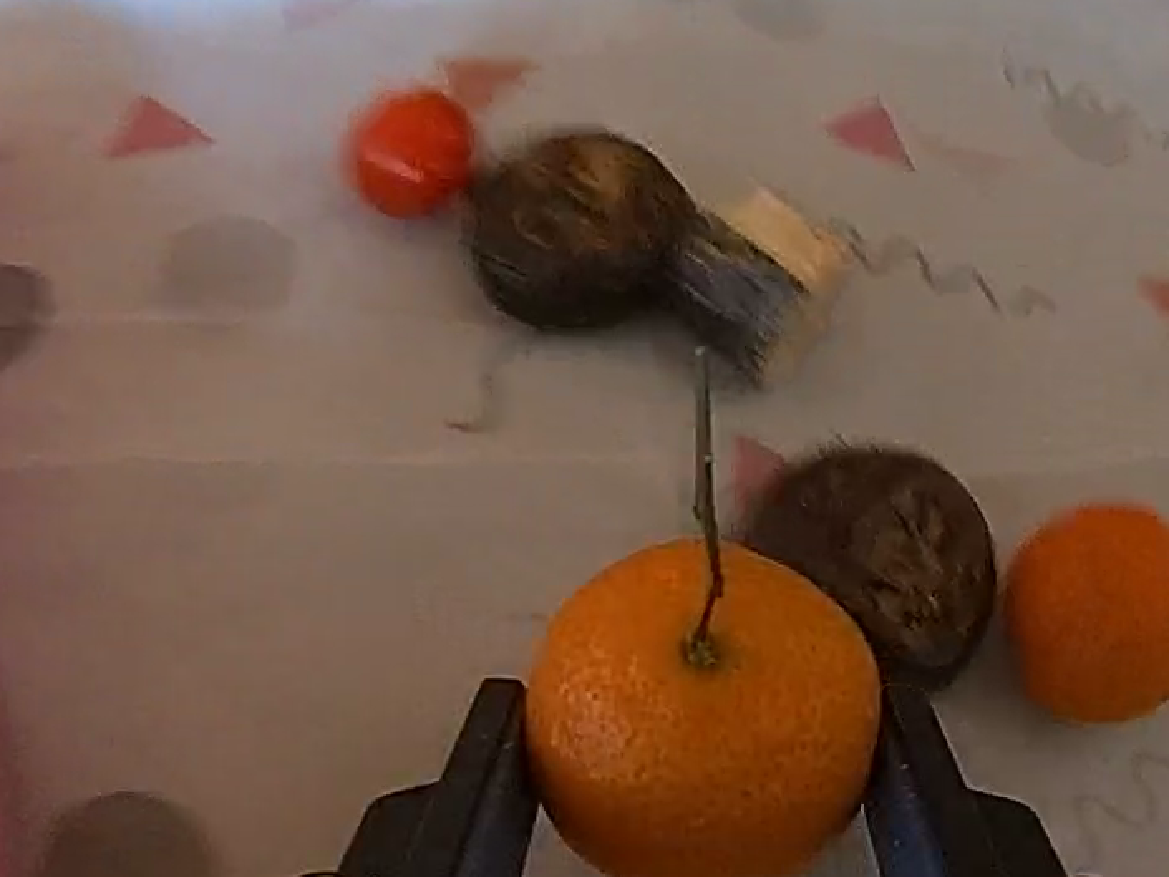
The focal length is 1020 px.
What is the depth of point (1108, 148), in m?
0.286
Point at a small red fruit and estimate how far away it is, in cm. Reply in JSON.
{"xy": [412, 150], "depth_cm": 19.7}
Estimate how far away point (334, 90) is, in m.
0.231
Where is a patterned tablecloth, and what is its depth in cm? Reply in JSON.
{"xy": [1038, 282], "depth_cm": 24.3}
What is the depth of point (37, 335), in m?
0.173
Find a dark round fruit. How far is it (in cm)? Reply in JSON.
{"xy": [897, 556], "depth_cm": 16.3}
